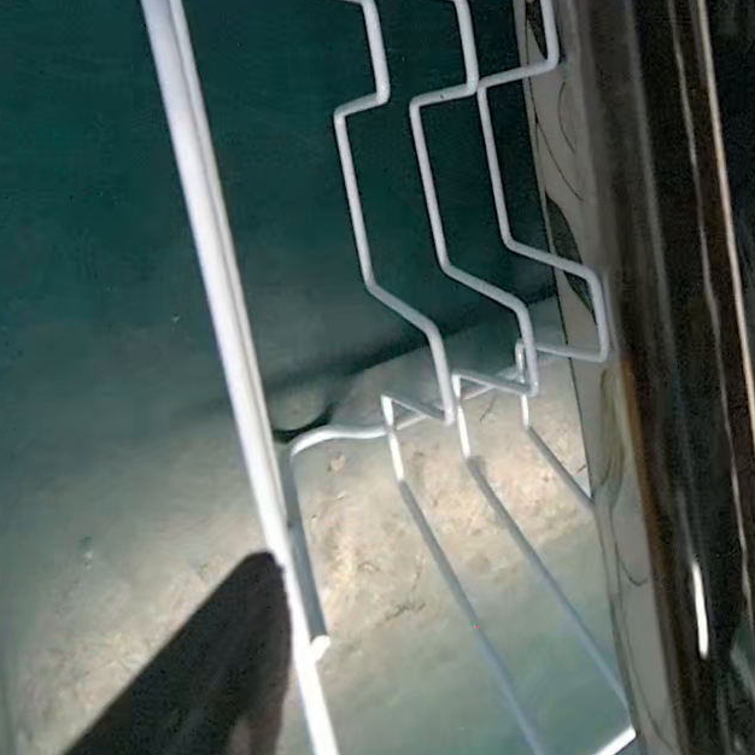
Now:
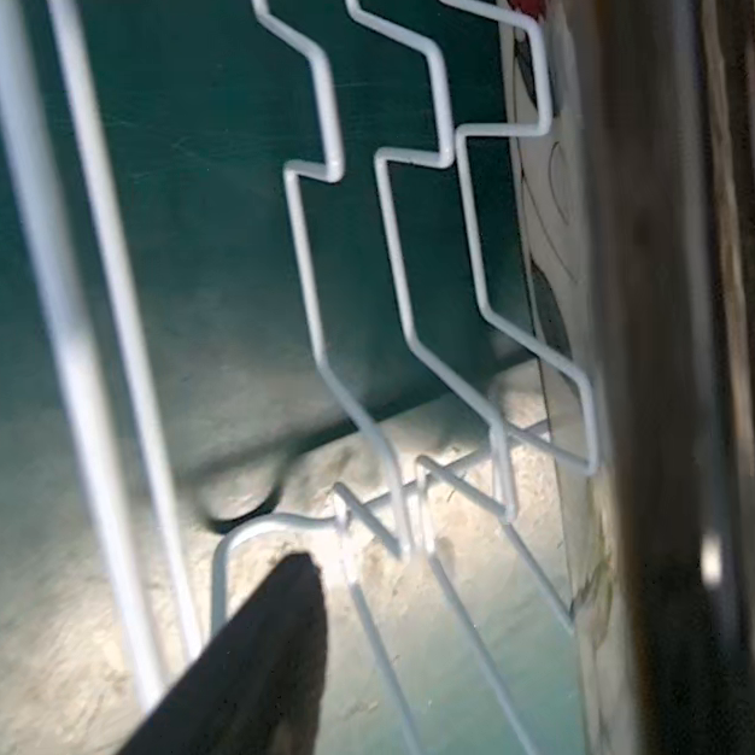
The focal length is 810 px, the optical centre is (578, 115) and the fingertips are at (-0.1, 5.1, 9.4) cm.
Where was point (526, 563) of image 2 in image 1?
[552, 466]
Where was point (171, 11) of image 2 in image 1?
out of view
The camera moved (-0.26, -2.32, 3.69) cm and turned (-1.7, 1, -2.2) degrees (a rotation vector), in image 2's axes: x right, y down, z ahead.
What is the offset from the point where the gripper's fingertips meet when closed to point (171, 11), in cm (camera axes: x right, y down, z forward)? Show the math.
Same point in image 1: out of view, so can't triangulate
Depth by eye ≈ 21.8 cm
Right of the camera ≈ -10.9 cm
Down from the camera ≈ -2.6 cm
From the fingertips = (right, down, depth) − fingertips = (-10.9, -2.6, 21.8) − (-0.1, 5.1, 9.4) = (-10.8, -7.7, 12.4) cm
Between the fingers? no
